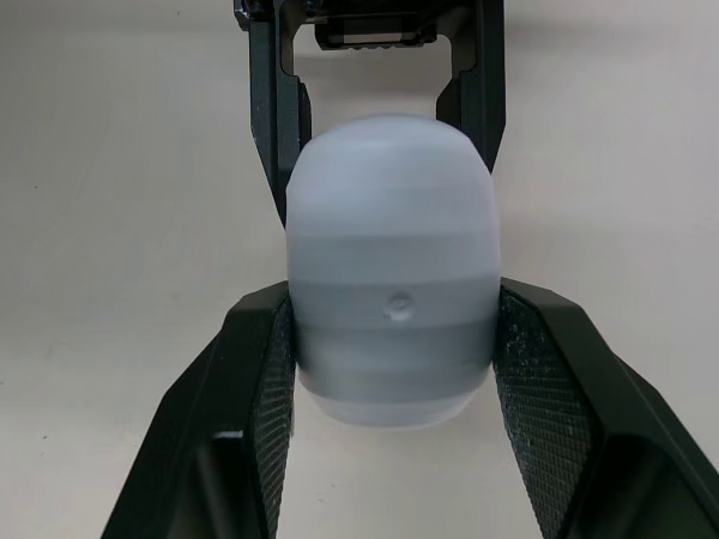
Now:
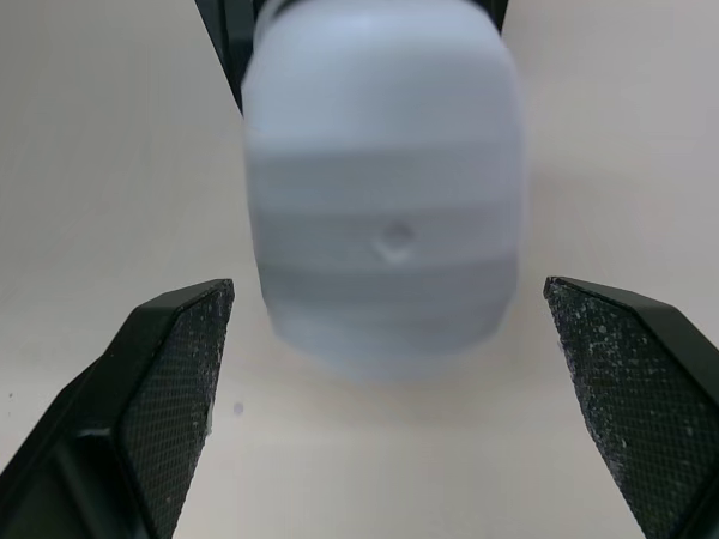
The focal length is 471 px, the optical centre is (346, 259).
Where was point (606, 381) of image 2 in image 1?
on the gripper
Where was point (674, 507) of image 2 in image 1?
on the gripper
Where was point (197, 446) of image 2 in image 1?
on the gripper
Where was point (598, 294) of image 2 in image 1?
on the gripper
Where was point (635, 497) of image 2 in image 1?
on the gripper
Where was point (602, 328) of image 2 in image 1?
on the gripper
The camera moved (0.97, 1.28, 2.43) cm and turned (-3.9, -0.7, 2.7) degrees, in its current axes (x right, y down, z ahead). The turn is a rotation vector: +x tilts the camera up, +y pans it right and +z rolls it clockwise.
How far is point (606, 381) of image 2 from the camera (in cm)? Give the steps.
Same point in image 1: it moves with the camera, so can't triangulate
Depth ~ 8.0 cm
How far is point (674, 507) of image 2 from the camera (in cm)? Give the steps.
Same point in image 1: it moves with the camera, so can't triangulate
Depth ~ 6.5 cm
